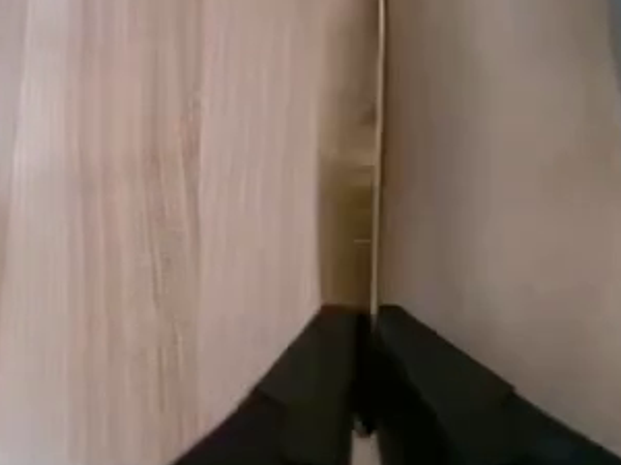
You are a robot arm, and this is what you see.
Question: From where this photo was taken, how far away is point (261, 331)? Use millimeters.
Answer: Around 125 mm.

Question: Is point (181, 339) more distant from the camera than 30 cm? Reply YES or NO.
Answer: NO.

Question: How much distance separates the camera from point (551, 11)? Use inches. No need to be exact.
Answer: Around 5 in.

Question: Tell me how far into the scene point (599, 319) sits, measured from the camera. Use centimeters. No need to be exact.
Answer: Around 11 cm.

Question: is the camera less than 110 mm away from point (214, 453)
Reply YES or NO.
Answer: YES.

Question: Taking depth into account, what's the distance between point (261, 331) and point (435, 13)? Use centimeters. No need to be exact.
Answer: Around 7 cm.

